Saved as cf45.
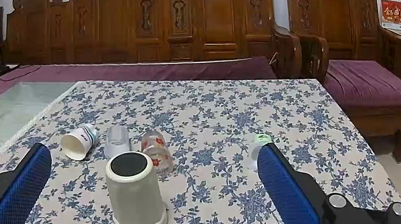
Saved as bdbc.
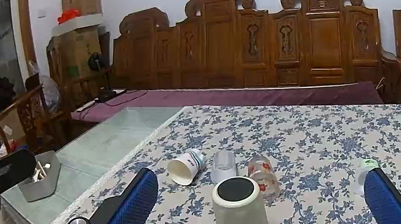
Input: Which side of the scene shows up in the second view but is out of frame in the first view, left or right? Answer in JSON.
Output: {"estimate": "left"}
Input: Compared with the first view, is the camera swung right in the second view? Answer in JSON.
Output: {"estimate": "no"}
